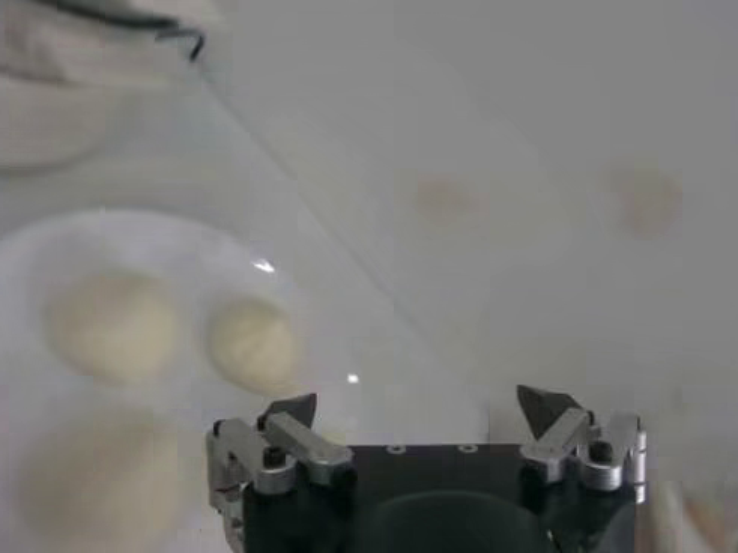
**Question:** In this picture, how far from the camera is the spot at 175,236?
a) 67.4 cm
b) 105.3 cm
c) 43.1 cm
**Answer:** c

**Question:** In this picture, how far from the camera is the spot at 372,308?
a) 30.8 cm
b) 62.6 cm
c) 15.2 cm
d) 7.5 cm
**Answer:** b

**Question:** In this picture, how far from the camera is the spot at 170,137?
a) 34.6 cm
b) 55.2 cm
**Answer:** b

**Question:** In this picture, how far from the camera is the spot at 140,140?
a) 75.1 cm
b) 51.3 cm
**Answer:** b

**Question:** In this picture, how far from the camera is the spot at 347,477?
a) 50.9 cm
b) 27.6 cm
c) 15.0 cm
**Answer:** c

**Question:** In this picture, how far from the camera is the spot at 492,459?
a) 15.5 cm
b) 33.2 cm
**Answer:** a

